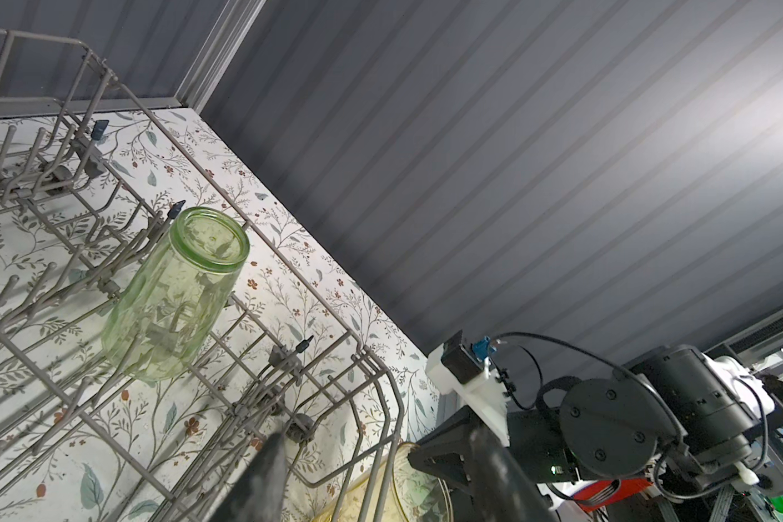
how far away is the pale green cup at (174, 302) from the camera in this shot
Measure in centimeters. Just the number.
28.9
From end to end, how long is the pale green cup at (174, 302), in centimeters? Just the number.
15.6
